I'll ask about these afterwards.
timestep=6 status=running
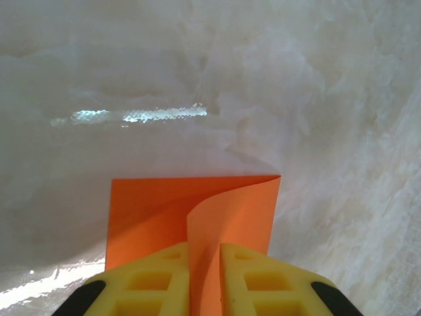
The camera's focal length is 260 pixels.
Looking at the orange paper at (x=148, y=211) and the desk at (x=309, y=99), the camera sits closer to the orange paper.
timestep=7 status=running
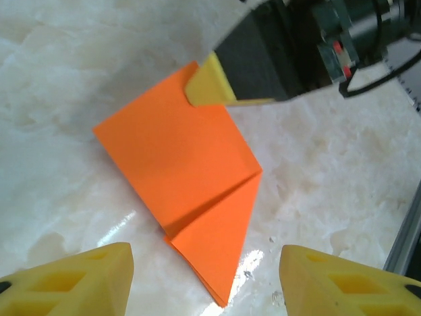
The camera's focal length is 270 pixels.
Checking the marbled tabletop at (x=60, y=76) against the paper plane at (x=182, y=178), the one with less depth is the paper plane.
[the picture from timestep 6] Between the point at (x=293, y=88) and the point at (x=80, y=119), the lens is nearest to the point at (x=80, y=119).
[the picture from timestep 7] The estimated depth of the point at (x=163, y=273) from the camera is 22.6 cm.
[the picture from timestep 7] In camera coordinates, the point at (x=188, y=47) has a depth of 30.8 cm.
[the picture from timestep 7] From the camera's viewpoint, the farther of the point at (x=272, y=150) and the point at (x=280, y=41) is the point at (x=272, y=150).
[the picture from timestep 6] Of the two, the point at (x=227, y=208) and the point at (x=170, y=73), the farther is the point at (x=227, y=208).
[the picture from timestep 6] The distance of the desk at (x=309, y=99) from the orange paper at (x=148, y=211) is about 10.9 cm.
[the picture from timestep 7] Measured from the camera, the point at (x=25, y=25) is 23.2 cm away.
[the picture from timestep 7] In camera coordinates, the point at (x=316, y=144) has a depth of 35.7 cm.
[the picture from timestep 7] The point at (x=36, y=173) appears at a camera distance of 20.4 cm.
